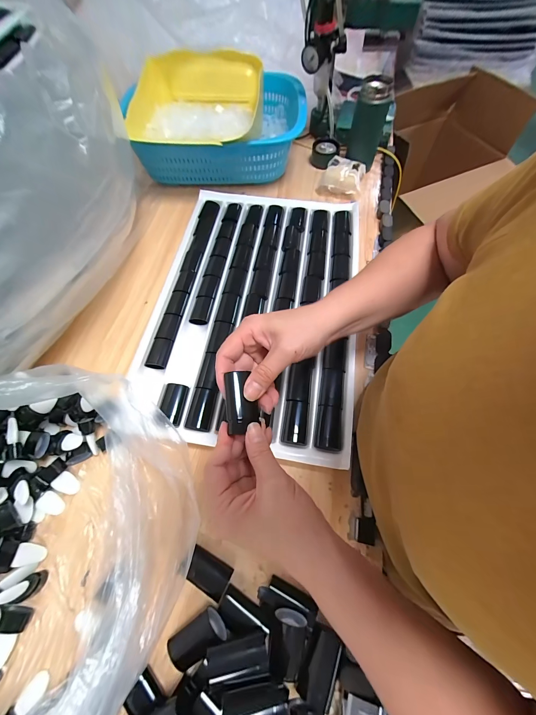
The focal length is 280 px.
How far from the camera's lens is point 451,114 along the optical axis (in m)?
1.249

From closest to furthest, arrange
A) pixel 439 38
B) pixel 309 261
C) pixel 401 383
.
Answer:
pixel 401 383, pixel 309 261, pixel 439 38

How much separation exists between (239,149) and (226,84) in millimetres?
245

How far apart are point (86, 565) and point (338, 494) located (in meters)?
0.320

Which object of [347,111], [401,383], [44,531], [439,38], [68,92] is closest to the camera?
[401,383]

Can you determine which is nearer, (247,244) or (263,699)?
(263,699)

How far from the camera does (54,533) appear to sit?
1.122 feet

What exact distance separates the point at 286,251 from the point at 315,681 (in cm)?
58.0

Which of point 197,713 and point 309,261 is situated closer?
point 197,713

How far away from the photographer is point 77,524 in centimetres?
34.8

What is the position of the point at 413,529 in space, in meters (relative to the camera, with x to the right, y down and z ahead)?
(0.095, 0.112, 0.180)

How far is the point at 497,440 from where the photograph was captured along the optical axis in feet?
0.498

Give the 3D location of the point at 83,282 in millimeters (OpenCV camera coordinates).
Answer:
(-275, -113, 413)

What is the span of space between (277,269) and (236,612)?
48.4 cm

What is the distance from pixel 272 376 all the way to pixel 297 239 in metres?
0.365

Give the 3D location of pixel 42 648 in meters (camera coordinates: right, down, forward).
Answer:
(-0.246, 0.317, 0.301)

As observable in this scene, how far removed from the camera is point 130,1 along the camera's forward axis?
56.8 centimetres

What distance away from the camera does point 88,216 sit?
1.113ft

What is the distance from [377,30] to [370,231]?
0.344m

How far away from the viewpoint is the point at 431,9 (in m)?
1.070

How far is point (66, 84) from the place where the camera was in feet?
0.901

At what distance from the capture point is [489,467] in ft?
0.496

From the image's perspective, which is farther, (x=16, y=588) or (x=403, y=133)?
(x=403, y=133)
